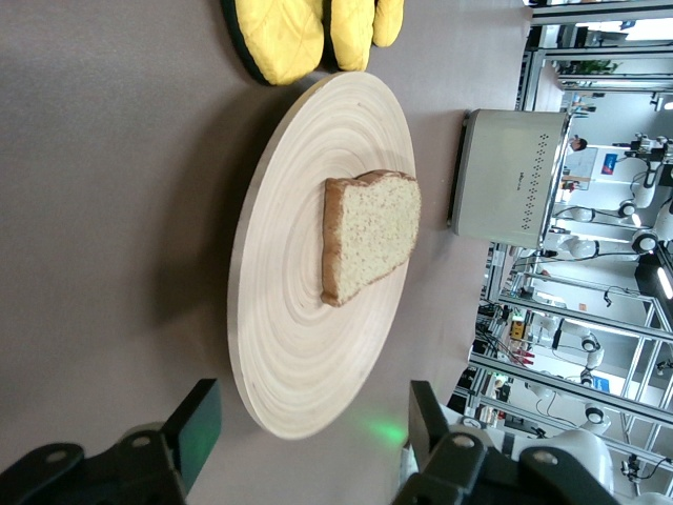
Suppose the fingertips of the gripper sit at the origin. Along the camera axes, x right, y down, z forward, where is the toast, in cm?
(3.9, -8.5, 22.5)
